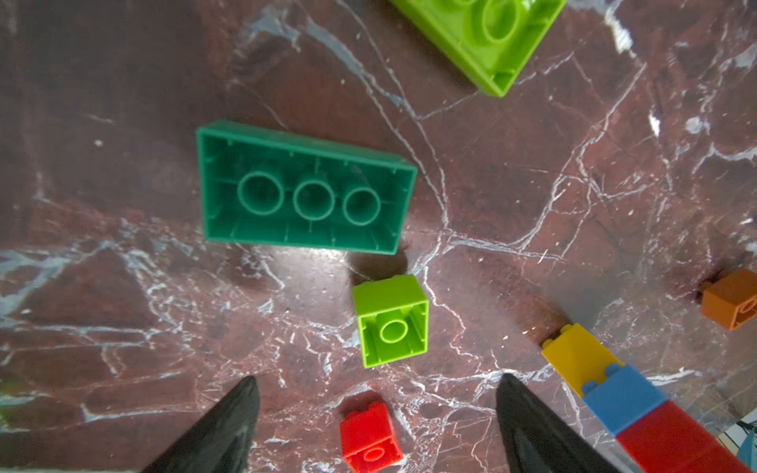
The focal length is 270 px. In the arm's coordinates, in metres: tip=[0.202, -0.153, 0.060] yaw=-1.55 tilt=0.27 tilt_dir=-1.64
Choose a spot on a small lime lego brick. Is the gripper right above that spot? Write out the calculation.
Small lime lego brick: pixel (390, 301)
Going straight down, the gripper lands at: (363, 332)
Offset right in the image ~ 0.012 m
Offset up in the image ~ 0.012 m
Image right, in the arm's axes = (cos(yaw), sin(yaw)) = (cos(-1.55), sin(-1.55)) = (0.021, -1.000)
Image up, in the arm's axes = (-sin(yaw), cos(yaw)) = (1.000, 0.021)
Move = offset right * image right + offset up * image up = 0.012 * (0.021, -1.000) + 0.012 * (1.000, 0.021) = (0.012, -0.012) m
New position = tip + move = (0.202, -0.153) + (0.012, -0.012) = (0.214, -0.165) m
Distance to move = sqrt(0.012**2 + (-0.012)**2) = 0.017 m
Lined up (within 0.02 m)? 0.017 < 0.02, so yes
